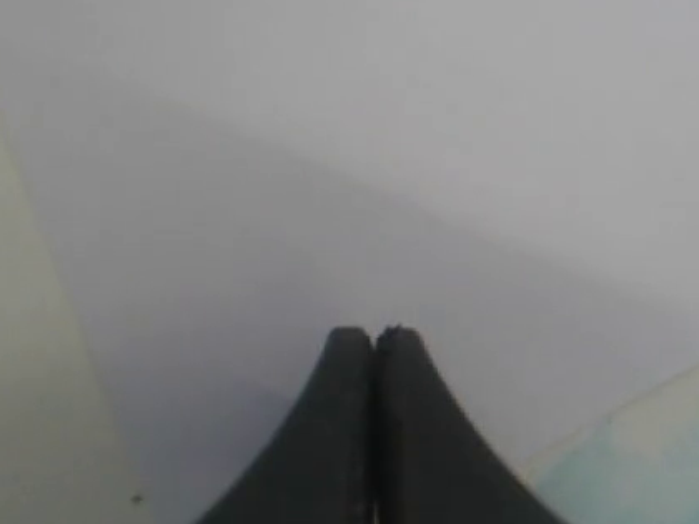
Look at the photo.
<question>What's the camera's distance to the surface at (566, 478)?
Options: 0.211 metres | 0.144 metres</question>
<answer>0.144 metres</answer>
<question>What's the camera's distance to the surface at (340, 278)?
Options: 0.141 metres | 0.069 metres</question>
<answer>0.141 metres</answer>
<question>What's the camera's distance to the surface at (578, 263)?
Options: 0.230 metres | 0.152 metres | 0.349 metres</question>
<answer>0.152 metres</answer>
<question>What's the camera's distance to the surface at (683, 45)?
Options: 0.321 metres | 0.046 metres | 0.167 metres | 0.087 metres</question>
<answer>0.167 metres</answer>
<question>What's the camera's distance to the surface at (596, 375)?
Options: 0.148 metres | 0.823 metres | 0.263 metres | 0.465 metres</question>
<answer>0.148 metres</answer>
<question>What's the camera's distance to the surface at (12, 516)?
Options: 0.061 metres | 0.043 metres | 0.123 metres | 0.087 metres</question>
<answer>0.123 metres</answer>
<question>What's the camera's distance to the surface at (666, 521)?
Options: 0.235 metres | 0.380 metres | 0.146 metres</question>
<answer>0.146 metres</answer>
